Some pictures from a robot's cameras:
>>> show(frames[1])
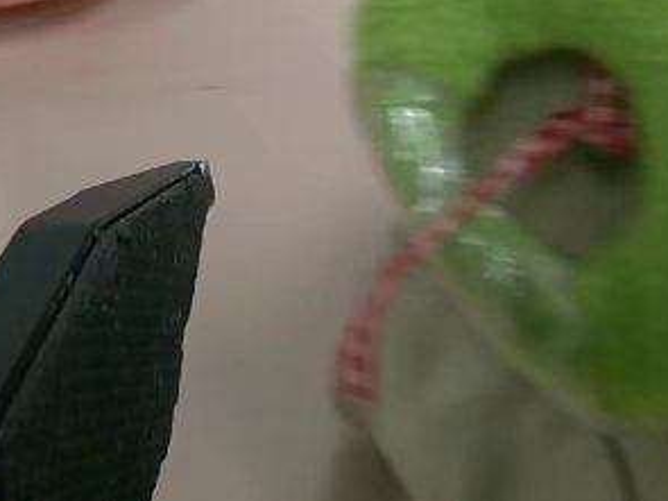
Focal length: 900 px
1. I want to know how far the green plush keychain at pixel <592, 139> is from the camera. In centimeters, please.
12.8 centimeters
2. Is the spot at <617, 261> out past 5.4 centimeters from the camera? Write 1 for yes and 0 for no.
1
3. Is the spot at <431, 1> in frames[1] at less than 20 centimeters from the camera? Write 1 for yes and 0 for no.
1
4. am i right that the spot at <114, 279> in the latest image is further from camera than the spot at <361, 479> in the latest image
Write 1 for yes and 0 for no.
0
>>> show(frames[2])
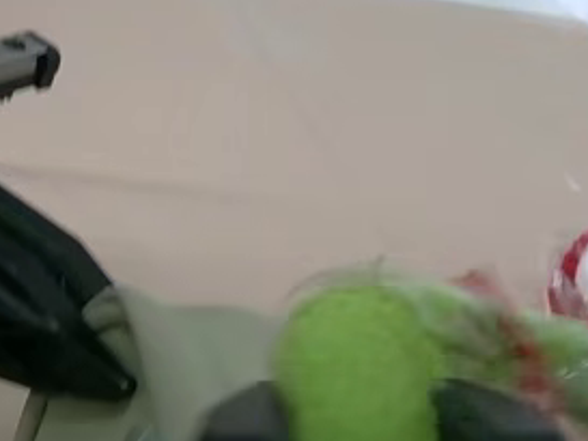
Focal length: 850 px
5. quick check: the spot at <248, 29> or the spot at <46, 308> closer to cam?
The spot at <46, 308>
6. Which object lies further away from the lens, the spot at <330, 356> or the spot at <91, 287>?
The spot at <91, 287>
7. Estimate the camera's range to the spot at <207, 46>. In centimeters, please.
58.3 centimeters
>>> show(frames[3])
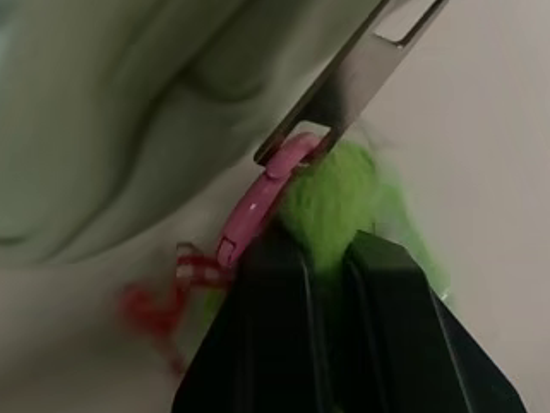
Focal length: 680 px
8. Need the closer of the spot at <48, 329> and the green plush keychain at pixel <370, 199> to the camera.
The green plush keychain at pixel <370, 199>
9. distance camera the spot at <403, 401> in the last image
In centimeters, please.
6.4 centimeters
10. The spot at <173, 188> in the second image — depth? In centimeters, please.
43.5 centimeters
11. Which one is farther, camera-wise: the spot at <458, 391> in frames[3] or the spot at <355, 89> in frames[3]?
The spot at <355, 89> in frames[3]
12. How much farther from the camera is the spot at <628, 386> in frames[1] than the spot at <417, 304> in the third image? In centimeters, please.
4.1 centimeters
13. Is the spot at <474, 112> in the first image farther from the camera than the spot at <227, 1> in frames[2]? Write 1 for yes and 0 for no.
0
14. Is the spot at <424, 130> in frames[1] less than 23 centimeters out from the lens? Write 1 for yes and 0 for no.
1
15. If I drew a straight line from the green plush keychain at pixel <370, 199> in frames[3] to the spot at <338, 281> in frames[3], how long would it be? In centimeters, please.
1.3 centimeters
